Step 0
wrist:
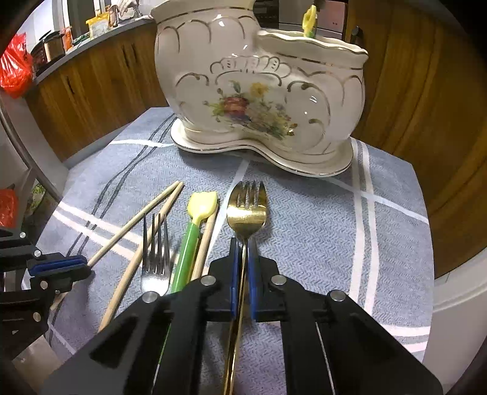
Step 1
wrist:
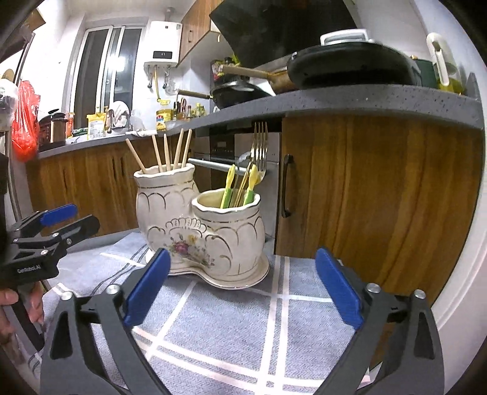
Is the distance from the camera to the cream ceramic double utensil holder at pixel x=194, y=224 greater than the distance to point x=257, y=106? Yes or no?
no
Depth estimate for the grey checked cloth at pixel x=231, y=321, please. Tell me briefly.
Estimated at 17.8 cm.
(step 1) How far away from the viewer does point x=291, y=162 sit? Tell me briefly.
41.6 cm from the camera.
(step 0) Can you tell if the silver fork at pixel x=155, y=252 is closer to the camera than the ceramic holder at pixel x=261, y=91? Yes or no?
no
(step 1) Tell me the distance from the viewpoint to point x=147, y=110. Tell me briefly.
About 149.0 cm from the camera.
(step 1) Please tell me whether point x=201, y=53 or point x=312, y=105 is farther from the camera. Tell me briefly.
Looks like point x=201, y=53.
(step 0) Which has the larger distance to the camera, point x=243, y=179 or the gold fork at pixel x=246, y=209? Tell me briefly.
Farther: point x=243, y=179
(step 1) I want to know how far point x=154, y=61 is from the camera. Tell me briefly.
Approximately 127.2 cm.
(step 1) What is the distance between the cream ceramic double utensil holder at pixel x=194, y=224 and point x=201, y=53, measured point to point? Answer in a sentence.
I get 171.9 cm.
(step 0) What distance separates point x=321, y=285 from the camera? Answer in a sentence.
That's 11.0 cm.
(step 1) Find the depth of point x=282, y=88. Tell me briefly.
Maybe 60.4 cm.
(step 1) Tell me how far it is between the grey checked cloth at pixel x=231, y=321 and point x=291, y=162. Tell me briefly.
~34.9 cm
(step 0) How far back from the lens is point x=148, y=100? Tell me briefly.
102.9 cm.
